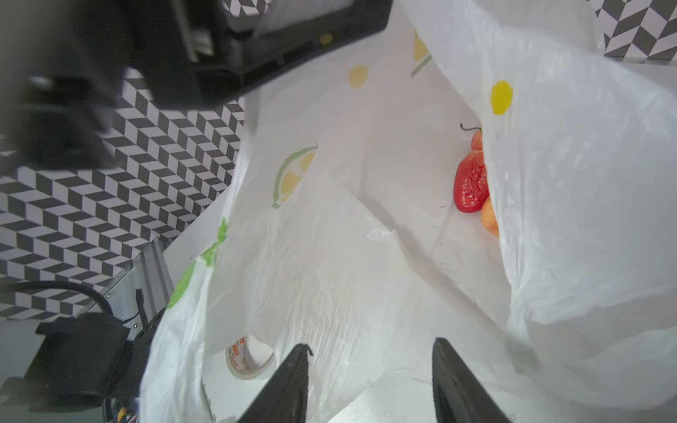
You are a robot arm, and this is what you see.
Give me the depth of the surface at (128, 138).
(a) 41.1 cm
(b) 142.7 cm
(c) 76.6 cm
(a) 41.1 cm

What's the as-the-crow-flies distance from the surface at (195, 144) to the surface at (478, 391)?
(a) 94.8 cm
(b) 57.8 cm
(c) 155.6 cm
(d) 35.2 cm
(b) 57.8 cm

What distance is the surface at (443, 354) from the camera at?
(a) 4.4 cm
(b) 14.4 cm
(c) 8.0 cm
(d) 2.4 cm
(c) 8.0 cm

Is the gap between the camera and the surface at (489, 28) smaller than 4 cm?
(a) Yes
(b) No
(b) No

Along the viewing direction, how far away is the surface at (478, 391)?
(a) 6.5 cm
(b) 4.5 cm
(a) 6.5 cm

